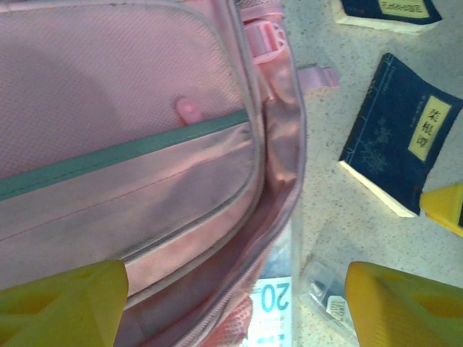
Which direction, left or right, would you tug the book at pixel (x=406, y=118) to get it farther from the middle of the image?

right

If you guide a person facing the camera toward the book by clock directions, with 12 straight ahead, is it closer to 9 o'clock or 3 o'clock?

9 o'clock

